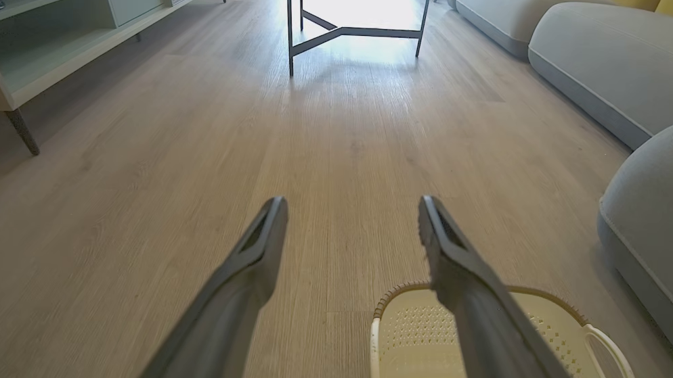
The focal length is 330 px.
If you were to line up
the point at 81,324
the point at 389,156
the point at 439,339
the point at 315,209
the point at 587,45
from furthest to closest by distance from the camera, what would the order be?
1. the point at 587,45
2. the point at 389,156
3. the point at 315,209
4. the point at 81,324
5. the point at 439,339

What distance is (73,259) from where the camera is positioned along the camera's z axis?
0.689m

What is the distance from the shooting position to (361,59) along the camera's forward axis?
156.3 cm

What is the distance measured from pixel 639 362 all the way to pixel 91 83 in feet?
5.744

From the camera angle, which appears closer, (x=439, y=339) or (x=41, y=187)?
(x=439, y=339)

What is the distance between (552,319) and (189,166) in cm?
87.1

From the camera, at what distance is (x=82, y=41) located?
1081mm

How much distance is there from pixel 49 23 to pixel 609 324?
1825 millimetres

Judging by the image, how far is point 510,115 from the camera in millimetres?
1176

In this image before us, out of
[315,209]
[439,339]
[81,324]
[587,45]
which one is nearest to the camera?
[439,339]

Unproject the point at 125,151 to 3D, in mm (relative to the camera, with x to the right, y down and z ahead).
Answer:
(-587, -106, 955)

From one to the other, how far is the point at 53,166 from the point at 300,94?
2.491 ft

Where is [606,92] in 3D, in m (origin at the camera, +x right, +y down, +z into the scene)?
(0.945, -0.335, 1.048)

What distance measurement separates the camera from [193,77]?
4.359 ft

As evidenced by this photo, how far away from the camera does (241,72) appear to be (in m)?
1.379

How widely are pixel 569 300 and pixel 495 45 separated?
5.513 ft

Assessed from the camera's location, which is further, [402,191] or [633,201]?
[402,191]

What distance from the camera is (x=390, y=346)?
51.1 cm

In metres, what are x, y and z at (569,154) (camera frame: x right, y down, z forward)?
(0.752, -0.110, 1.000)

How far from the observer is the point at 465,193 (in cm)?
85.1

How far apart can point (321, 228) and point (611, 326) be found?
1.949 feet

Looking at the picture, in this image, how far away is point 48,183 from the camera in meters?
0.853

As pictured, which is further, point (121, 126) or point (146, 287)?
point (121, 126)
